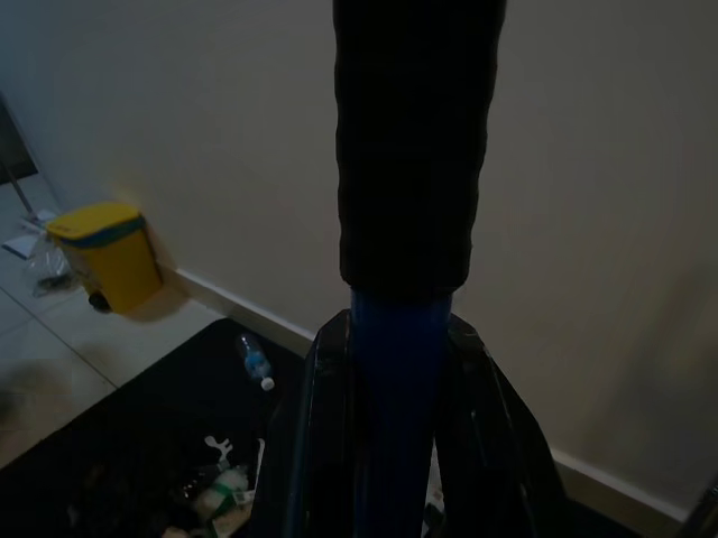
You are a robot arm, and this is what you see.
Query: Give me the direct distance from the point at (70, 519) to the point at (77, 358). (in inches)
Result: 16.4
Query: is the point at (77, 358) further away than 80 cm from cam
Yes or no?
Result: Yes
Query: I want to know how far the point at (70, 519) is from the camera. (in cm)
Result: 78.3
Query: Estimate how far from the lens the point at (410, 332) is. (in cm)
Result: 7.1
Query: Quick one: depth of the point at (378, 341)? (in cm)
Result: 7.3
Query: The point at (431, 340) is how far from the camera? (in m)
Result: 0.073
